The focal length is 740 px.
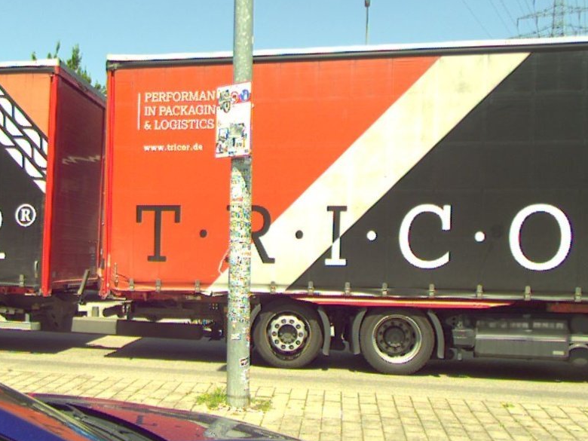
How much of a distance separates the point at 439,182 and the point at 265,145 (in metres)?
2.17

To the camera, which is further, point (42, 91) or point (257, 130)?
point (42, 91)

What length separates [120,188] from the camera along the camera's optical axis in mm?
9793

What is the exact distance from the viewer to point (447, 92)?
9.75 metres

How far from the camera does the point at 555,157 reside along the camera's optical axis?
975 centimetres

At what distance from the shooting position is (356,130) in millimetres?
9768

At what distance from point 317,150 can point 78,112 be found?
3232mm

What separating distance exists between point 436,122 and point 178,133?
3215 millimetres

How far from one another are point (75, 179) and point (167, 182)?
1.28m

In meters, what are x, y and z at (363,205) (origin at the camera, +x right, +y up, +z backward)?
(0.82, 0.17, -9.72)

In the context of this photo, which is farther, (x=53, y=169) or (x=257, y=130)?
(x=53, y=169)

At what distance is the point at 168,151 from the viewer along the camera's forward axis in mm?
9799

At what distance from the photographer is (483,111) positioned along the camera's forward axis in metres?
9.78

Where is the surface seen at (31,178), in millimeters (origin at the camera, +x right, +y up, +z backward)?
(-3879, 616, -10548)

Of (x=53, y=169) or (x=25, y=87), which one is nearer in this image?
(x=25, y=87)

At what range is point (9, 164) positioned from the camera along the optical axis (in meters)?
9.87

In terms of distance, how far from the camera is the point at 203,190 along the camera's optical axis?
9779 millimetres

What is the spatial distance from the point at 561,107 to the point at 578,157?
0.61 meters

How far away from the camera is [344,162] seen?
32.0ft

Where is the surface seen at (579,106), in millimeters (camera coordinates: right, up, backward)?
(3266, 1270, -9733)

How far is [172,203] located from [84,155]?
1.37 metres
